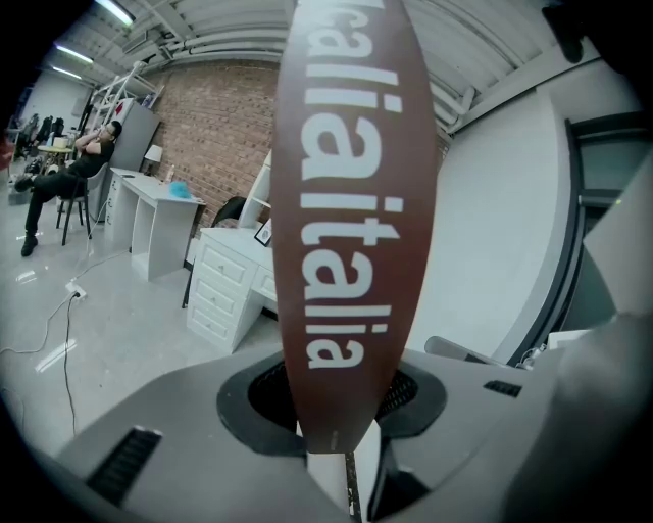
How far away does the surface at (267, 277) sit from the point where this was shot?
~765 millimetres

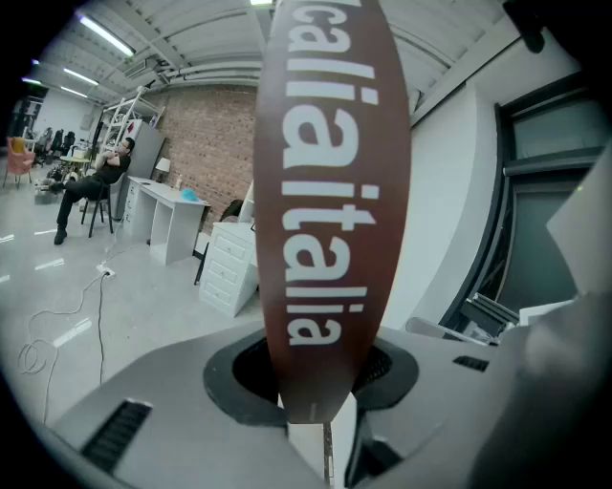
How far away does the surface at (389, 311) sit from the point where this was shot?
~730 millimetres

